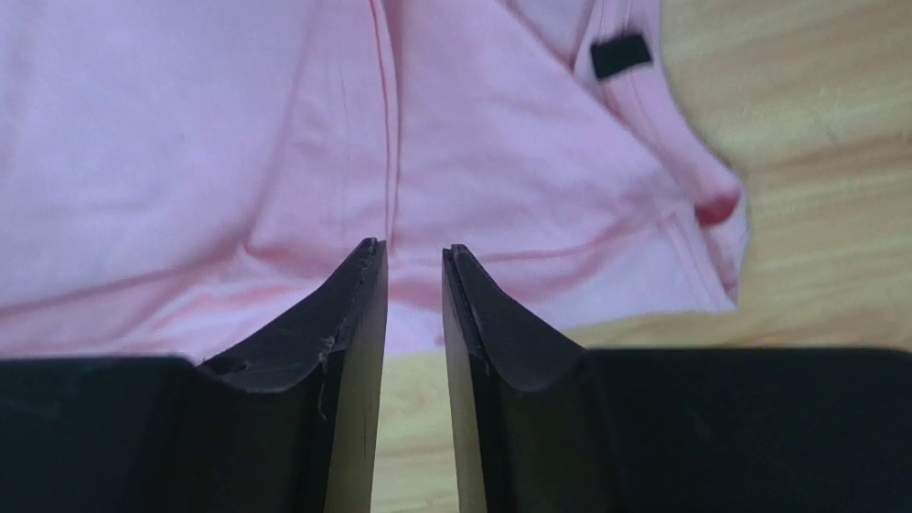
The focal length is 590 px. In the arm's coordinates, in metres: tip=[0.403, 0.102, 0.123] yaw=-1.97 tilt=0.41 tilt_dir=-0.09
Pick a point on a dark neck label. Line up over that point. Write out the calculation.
Dark neck label: at (621, 55)
Where the gripper would land: (447, 102)
Offset right in the image ≈ 0.066 m
Offset up in the image ≈ 0.022 m
Image right, in the arm's axes = (cos(yaw), sin(yaw)) = (cos(-1.97), sin(-1.97)) = (-0.389, -0.921)
Image up, in the arm's axes = (-sin(yaw), cos(yaw)) = (0.921, -0.389)
Move = offset right · image right + offset up · image up = 0.066 · (-0.389, -0.921) + 0.022 · (0.921, -0.389) = (-0.005, -0.069) m
Goal = tip + move = (0.403, 0.102) + (-0.005, -0.069) = (0.398, 0.033) m
Length of the move = √((-0.005)² + (-0.069)²) = 0.069 m
Lined up already (within 0.02 m)? 0.069 ≥ 0.02, so no
